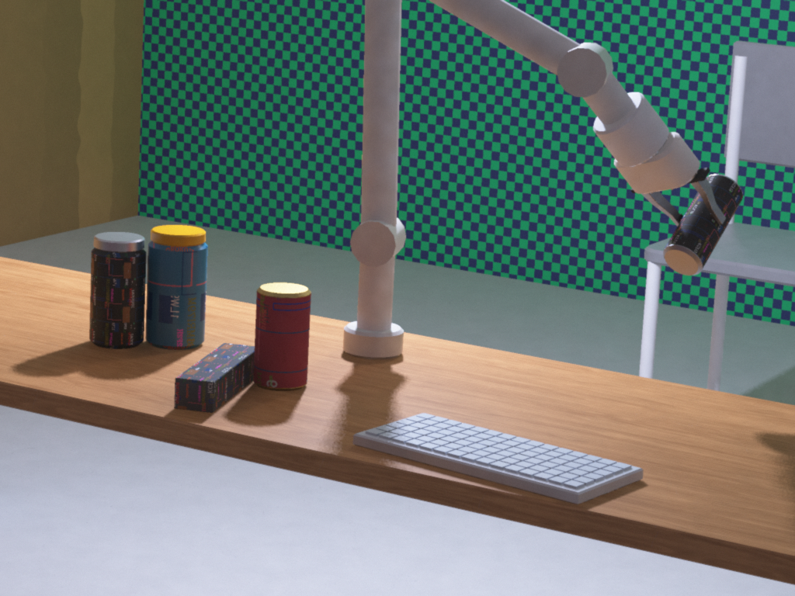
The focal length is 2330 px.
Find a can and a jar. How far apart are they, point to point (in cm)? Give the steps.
Can: at (282, 337), depth ≈ 280.9 cm
Jar: at (176, 287), depth ≈ 297.6 cm
Gap across the image ≈ 15.5 cm
Depth gap = 297.6 − 280.9 = 16.7 cm
Straight-line distance = √(gap across the image² + depth gap²) = √(15.5² + 16.7²) = 22.8 cm
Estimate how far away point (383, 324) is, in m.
3.012
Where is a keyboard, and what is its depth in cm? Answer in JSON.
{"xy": [500, 458], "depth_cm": 253.9}
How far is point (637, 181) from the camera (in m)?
2.871
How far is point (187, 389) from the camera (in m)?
2.719
